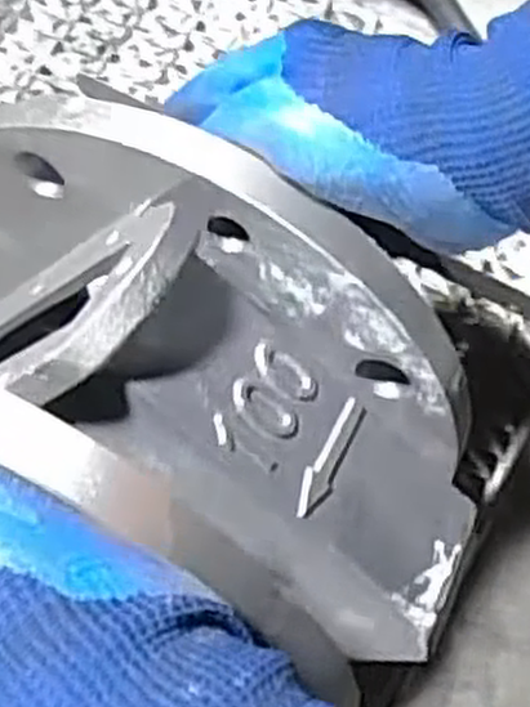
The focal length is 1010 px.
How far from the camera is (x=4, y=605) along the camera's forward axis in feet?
0.652

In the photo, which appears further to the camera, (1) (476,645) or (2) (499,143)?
(1) (476,645)

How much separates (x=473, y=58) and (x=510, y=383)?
0.225m

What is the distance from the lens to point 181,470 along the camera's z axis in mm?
282

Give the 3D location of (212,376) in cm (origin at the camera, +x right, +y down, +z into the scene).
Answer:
(-1.4, 0.6, 27.5)

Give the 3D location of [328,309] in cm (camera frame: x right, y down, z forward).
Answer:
(1.9, -1.4, 30.7)

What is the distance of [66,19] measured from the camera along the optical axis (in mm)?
548

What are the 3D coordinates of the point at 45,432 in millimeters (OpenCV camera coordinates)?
(-51, 18, 243)

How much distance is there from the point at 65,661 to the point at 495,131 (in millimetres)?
166

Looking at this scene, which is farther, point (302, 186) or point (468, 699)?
point (468, 699)

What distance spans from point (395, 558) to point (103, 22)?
14.50 inches

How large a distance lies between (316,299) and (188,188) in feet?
0.168

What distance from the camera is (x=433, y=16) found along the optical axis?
2.371 ft

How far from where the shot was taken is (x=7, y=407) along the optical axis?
0.803ft

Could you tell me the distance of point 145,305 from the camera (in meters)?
0.248

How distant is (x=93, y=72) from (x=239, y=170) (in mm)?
283

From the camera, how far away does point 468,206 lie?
27.8cm

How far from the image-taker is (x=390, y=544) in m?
0.298

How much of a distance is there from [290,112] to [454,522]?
134 millimetres

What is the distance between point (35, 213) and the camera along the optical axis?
343mm
